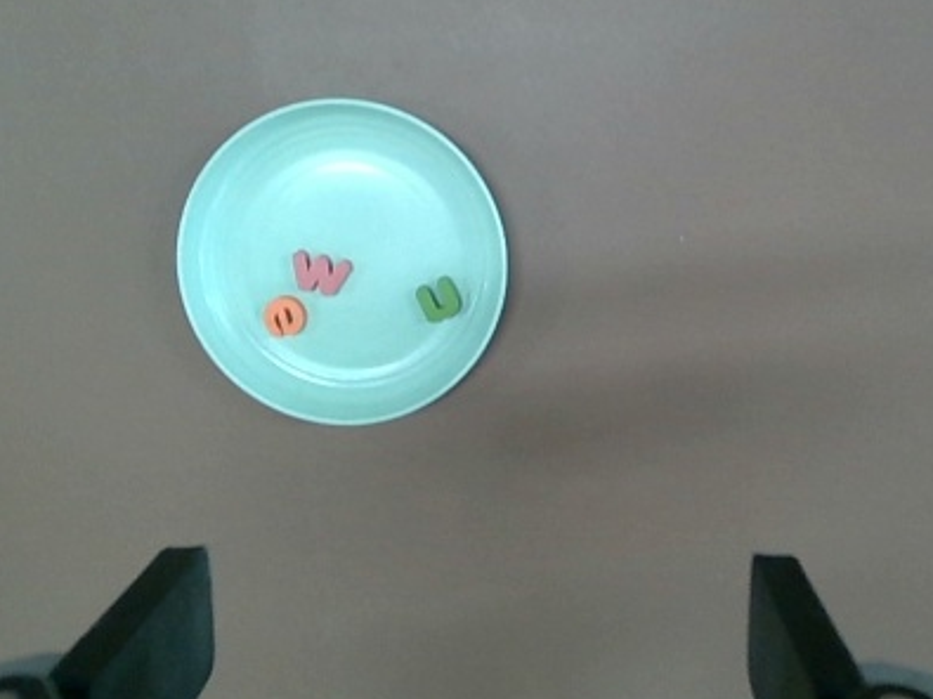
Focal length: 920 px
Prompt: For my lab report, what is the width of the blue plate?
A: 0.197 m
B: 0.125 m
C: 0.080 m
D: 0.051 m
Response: A

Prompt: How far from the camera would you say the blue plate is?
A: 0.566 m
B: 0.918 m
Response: A

